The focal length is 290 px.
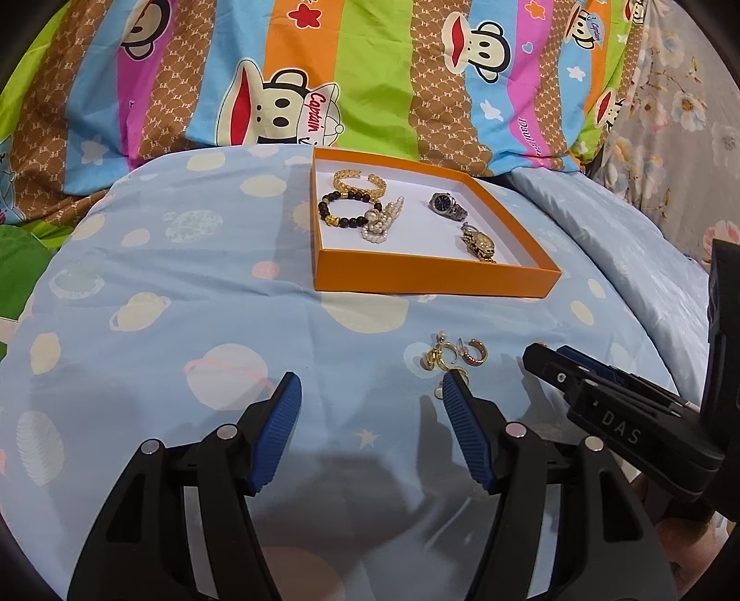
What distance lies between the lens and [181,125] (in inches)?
12.89

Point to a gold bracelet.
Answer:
(359, 181)

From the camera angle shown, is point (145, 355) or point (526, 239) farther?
point (526, 239)

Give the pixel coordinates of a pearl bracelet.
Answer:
[382,224]

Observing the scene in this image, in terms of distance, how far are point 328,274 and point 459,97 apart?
0.536 metres

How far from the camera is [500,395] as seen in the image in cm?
15.1

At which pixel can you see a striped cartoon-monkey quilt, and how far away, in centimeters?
(324, 83), 38.4 centimeters

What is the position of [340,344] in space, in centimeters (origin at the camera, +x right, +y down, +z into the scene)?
(-1.6, 2.5, 15.7)

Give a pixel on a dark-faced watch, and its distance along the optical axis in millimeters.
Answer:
(447, 206), 291 millimeters

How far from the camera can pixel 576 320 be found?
8.75 inches

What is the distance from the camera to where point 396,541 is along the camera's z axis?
89 millimetres

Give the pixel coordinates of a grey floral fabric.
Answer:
[685, 116]

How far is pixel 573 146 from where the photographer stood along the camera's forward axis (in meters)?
0.717

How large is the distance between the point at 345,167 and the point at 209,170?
0.164 m

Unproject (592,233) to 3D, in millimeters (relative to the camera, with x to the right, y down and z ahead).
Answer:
(348, -104, 337)

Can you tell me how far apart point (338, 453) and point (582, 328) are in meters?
0.243

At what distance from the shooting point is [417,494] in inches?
4.19

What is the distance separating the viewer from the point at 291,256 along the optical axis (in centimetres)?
19.9

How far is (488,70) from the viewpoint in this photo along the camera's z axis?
0.460 m

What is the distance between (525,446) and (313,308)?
13.6 cm

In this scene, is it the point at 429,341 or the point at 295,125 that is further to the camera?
the point at 295,125

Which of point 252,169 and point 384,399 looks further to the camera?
point 252,169

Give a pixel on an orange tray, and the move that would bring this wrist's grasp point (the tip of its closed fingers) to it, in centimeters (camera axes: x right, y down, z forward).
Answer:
(435,274), offset (4.4, -5.2, 5.3)
